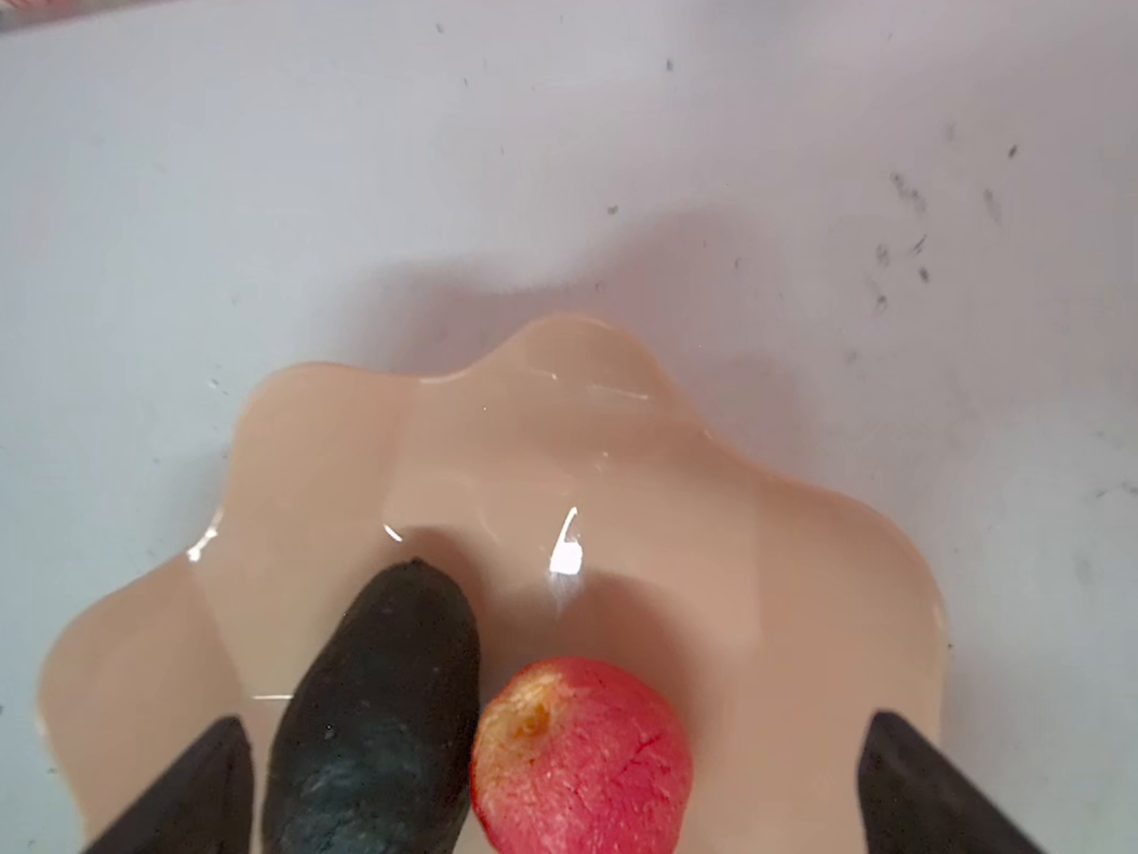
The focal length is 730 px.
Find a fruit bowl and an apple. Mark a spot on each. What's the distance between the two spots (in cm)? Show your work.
Fruit bowl: at (538, 471), depth ≈ 23.1 cm
Apple: at (581, 760), depth ≈ 17.6 cm
Difference in the image plane ≈ 5.7 cm
Depth difference = 23.1 - 17.6 = 5.5 cm
Straight-line distance = sqrt(difference in the image plane^2 + depth difference^2) = sqrt(5.7^2 + 5.5^2) = 7.9 cm
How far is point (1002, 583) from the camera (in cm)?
22.1
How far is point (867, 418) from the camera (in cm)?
24.4
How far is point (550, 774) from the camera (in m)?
0.180
